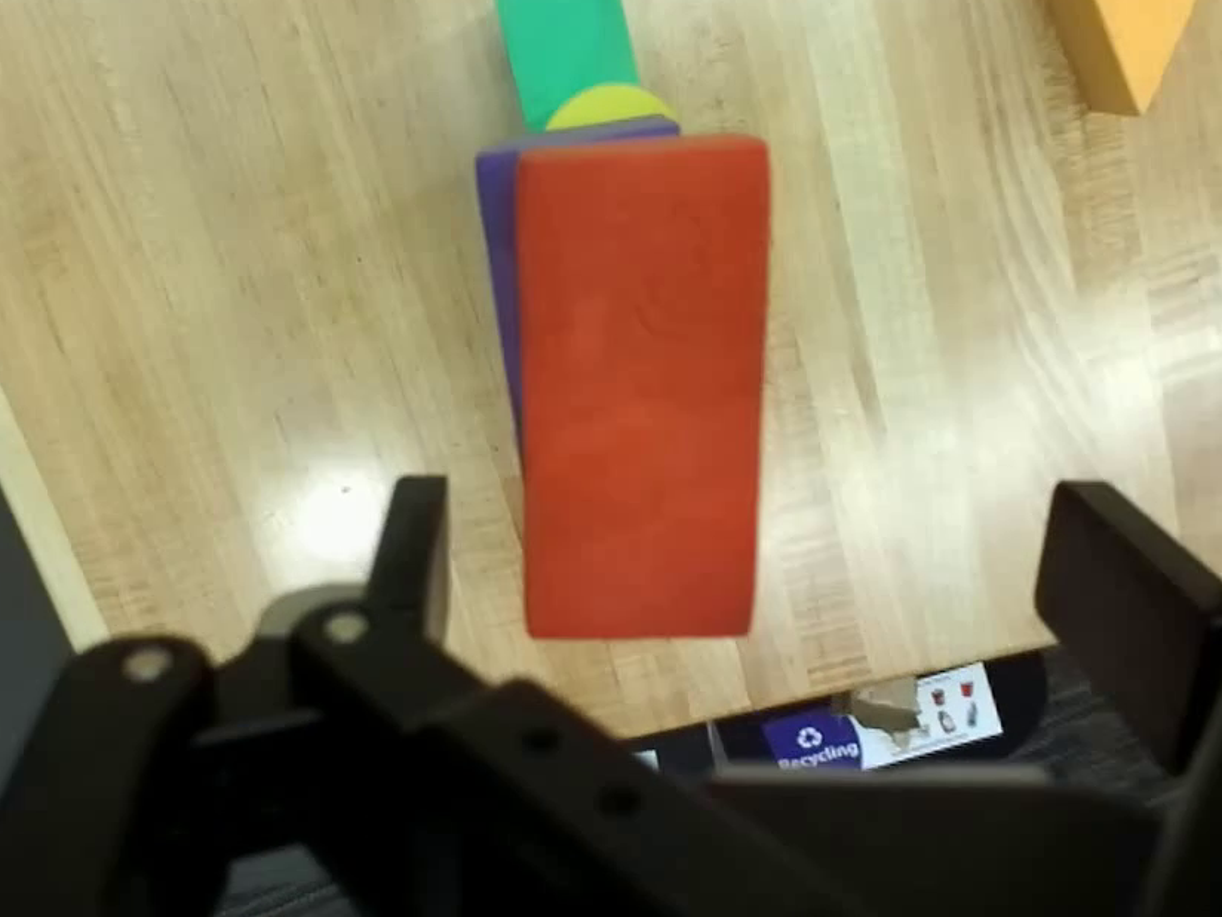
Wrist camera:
Operator: Determine the length of the red rectangular block at (641, 214).
A: 7.5 centimetres
B: 4.4 centimetres
C: 2.6 centimetres
Robot: A: 7.5 centimetres
Operator: How wide is the red rectangular block at (641, 214), so I know how far to open the claw?
A: 12.4 centimetres
B: 3.4 centimetres
C: 6.5 centimetres
D: 1.8 centimetres
Robot: B: 3.4 centimetres
